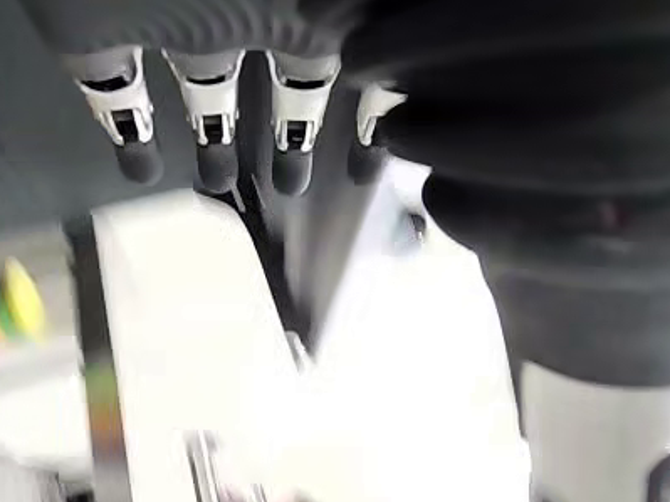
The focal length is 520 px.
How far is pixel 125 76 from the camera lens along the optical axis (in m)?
0.133

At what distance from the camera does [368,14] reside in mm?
65

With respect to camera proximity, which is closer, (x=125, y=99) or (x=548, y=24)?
(x=548, y=24)

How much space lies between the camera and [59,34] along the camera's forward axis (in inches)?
3.42

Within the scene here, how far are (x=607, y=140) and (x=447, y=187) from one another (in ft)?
0.083

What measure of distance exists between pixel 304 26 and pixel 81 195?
0.598m

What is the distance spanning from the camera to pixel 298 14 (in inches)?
2.79

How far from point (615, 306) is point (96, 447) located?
619 mm

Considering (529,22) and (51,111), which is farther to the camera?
(51,111)

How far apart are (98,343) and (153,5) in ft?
2.091

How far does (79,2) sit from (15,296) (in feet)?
1.477

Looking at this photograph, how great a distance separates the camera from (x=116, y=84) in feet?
0.456

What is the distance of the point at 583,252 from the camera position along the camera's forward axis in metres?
0.064

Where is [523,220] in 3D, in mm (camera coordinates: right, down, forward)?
(23, -4, 69)

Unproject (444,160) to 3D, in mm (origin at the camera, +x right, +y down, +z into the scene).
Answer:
(14, -12, 70)

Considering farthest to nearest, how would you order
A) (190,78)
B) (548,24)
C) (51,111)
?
(51,111) → (190,78) → (548,24)

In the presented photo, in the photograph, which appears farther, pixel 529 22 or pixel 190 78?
pixel 190 78

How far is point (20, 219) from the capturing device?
1.944ft

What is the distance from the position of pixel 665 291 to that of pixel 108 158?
1.896 ft

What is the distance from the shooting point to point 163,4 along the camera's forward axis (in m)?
0.075

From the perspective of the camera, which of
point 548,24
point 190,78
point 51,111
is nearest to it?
point 548,24

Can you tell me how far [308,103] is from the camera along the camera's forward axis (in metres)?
0.157

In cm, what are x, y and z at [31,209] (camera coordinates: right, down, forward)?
(-35.3, -4.9, 58.4)
